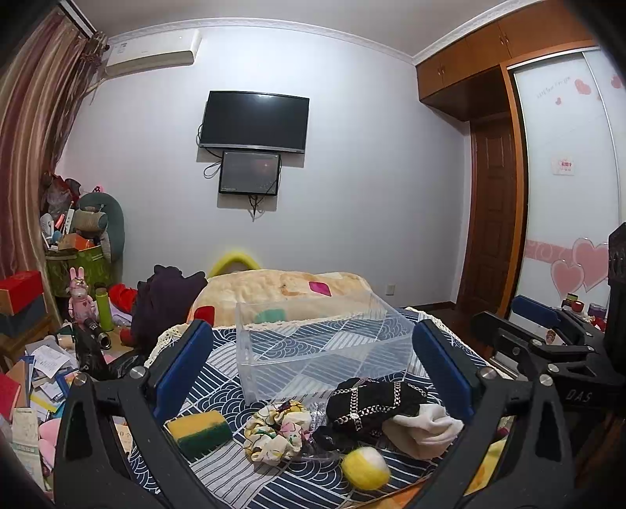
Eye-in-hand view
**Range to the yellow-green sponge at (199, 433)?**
approx. 0.18 m

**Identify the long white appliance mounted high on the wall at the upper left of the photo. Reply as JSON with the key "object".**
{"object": "air conditioner"}

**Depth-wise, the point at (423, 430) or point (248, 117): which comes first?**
the point at (423, 430)

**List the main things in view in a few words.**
Clear plastic bin, sponge, yellow-white ball, fabric items, patterned cloth, wall screens, air conditioner, curtain, wardrobe

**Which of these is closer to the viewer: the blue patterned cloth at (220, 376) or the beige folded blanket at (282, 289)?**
the blue patterned cloth

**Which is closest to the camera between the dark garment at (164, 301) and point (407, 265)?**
the dark garment at (164, 301)

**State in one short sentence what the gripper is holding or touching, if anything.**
The grippers are open and don't appear to be holding anything.

